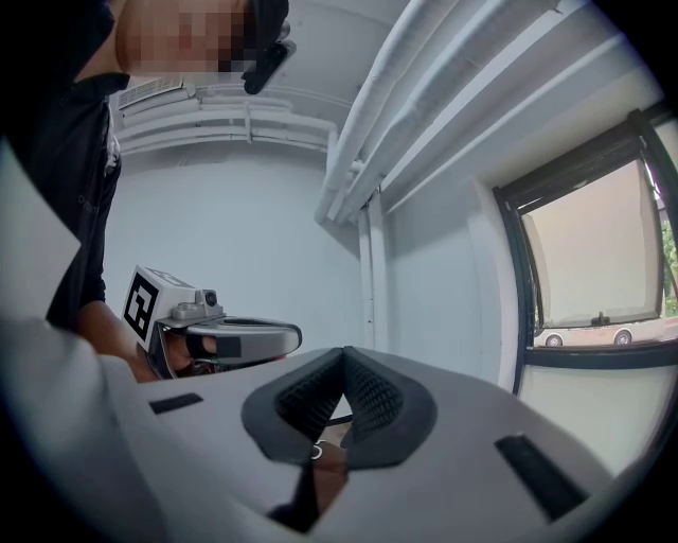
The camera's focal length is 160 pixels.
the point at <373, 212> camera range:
1.10m
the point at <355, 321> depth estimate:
1.41m
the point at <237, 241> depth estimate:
1.23m
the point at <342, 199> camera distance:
1.28m
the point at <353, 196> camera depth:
1.13m
